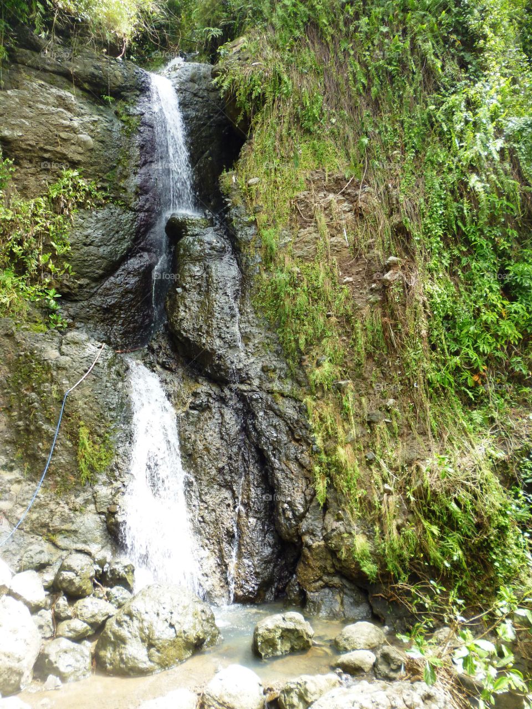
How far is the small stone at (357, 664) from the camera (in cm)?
363.3
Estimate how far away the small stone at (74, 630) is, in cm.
385.5
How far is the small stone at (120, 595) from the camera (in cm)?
433.2
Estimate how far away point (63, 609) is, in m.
3.994
